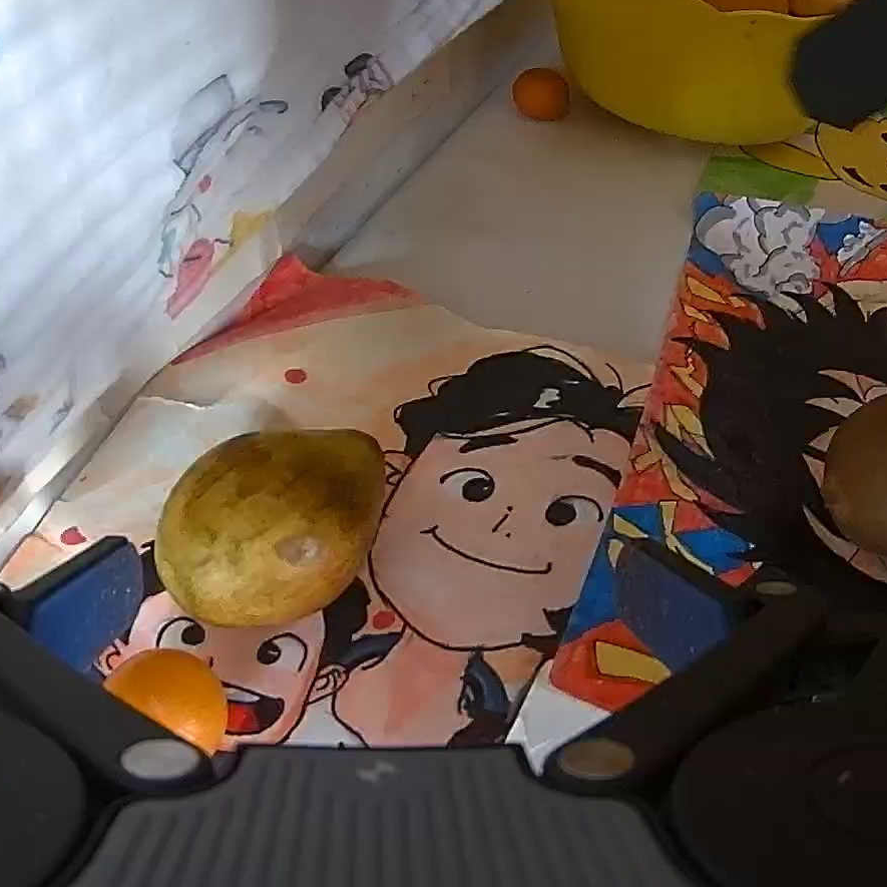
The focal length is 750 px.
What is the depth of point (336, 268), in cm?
32.1
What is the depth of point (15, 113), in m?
0.113
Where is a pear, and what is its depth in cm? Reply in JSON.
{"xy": [270, 528], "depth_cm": 17.6}
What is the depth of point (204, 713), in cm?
16.5
